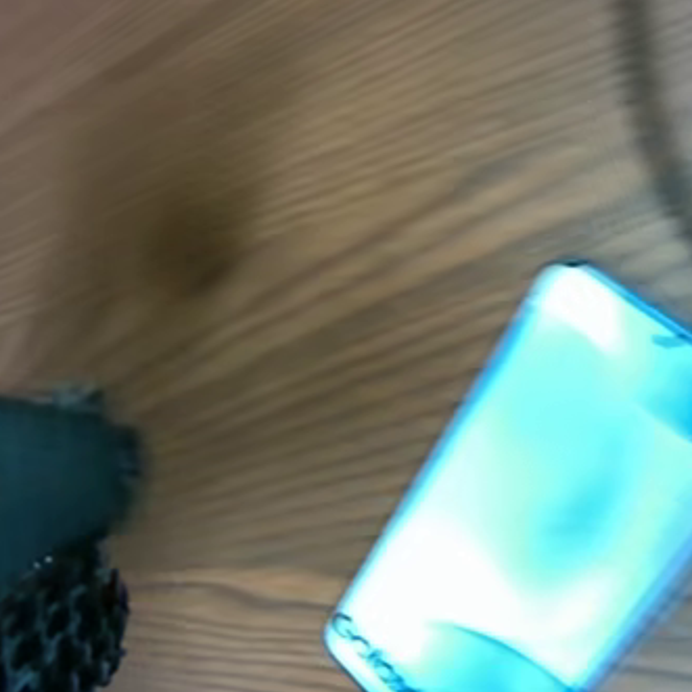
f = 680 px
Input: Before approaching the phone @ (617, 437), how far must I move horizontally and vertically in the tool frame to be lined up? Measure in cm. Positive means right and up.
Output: (+4.5, -2.8)
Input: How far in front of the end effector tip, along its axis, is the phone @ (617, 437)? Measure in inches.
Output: 3.3
